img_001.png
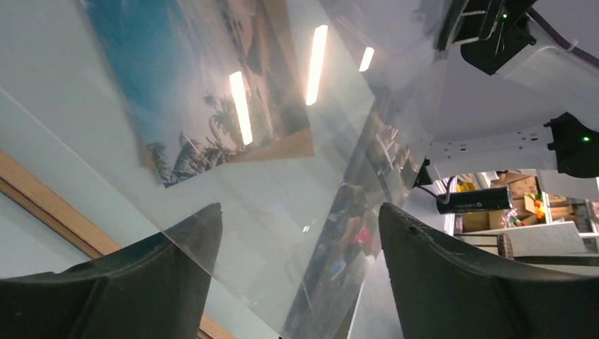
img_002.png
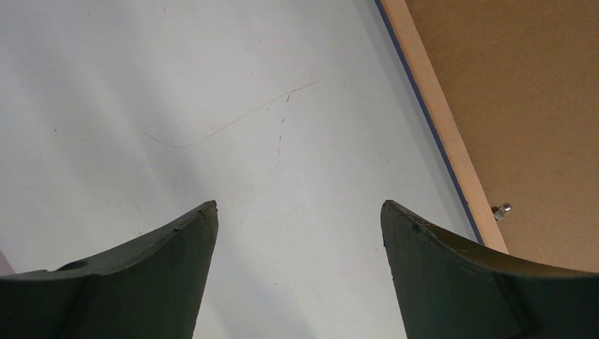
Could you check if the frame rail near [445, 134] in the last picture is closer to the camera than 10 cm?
no
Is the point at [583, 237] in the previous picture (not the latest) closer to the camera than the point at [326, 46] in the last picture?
no
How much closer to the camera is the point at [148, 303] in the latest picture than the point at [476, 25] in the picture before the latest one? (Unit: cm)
19.9
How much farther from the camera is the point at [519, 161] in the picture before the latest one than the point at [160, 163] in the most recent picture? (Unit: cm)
21.8
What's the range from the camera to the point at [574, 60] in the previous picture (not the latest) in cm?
36.6
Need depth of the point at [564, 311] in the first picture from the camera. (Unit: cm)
4.7
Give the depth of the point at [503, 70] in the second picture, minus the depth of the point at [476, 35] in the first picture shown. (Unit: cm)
-6.1
